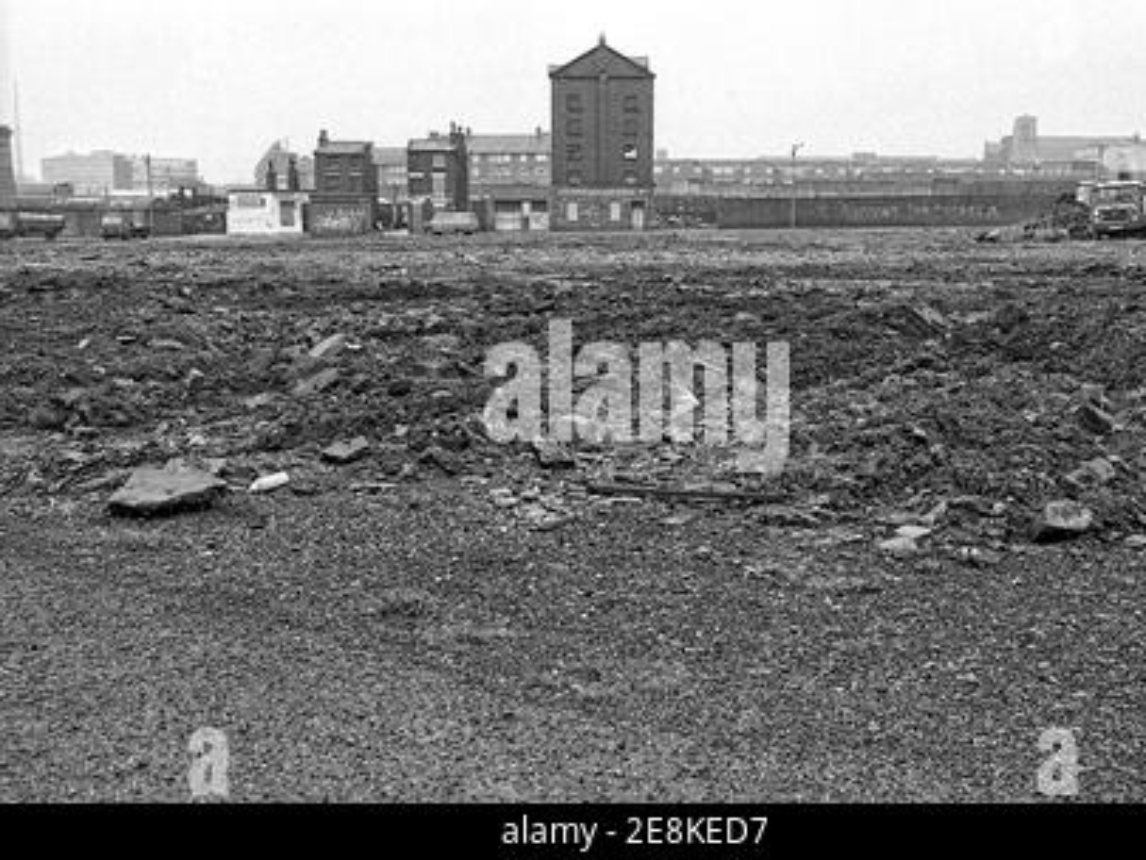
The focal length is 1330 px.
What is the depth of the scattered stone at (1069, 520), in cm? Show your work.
Endpoints: (1034, 523), (1095, 514)
Physical span ≈ 36.9 cm
Span in the image = √((1095 − 1034)² + (523 − 514)²) = 62 px
Depth = focal length × physical span ÷ span in the image = 1330 × 36.9 ÷ 62 = 791.6 cm
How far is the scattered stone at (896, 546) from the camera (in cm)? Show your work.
Endpoints: (878, 545), (918, 545)
Physical span ≈ 24.0 cm
Span in the image = 918 − 878 = 40 px
Depth = focal length × physical span ÷ span in the image = 1330 × 24.0 ÷ 40 = 798.0 cm
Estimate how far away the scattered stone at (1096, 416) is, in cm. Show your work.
Endpoints: (1080, 404), (1113, 431)
Physical span ≈ 33.2 cm
Span in the image = √((1113 − 1080)² + (431 − 404)²) = 43 px
Depth = focal length × physical span ÷ span in the image = 1330 × 33.2 ÷ 43 = 1026.9 cm
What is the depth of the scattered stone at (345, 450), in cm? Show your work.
Endpoints: (320, 456), (370, 445)
Physical span ≈ 39.0 cm
Span in the image = √((370 − 320)² + (456 − 445)²) = 51 px
Depth = focal length × physical span ÷ span in the image = 1330 × 39.0 ÷ 51 = 1017.1 cm
